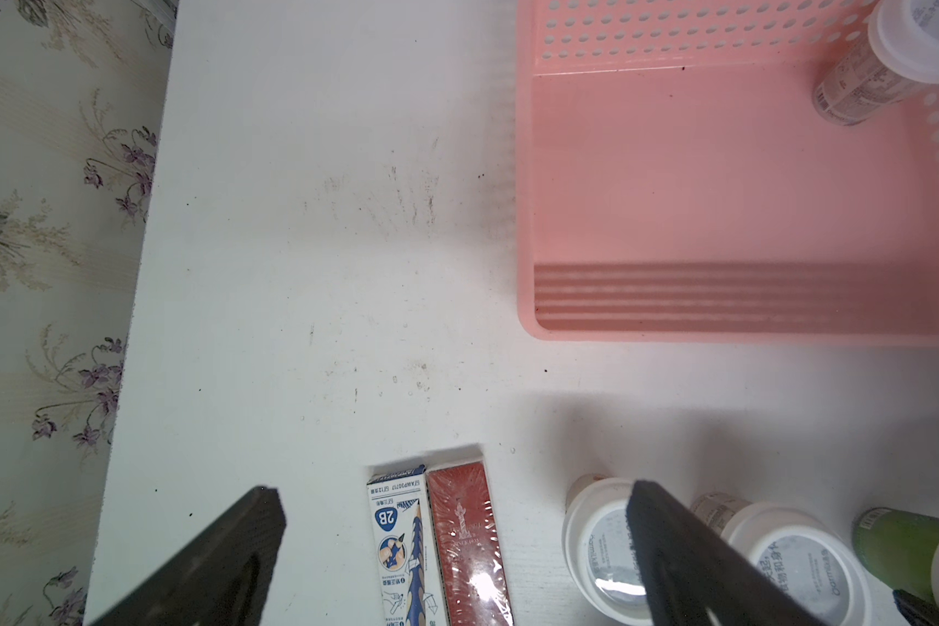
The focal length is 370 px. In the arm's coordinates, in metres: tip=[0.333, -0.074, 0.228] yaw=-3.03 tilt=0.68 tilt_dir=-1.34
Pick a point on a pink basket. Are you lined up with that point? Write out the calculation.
Pink basket: pixel (716, 218)
Going straight down, the gripper lands at: (483, 413)
Error right in the image ≈ 0.201 m
Error up in the image ≈ 0.150 m
Image right, in the arm's axes = (cos(yaw), sin(yaw)) = (cos(-3.03), sin(-3.03)) = (-0.994, -0.111)
Image up, in the arm's axes = (-sin(yaw), cos(yaw)) = (0.111, -0.994)
Move = error right * image right + error up * image up = 0.201 * (-0.994, -0.111) + 0.150 * (0.111, -0.994) = (-0.183, -0.171) m
Target = tip + move = (0.333, -0.074) + (-0.183, -0.171) = (0.150, -0.245) m
Length of the move = sqrt((-0.183)^2 + (-0.171)^2) = 0.250 m
Lined up (within 0.02 m)? 0.250 >= 0.02, so no
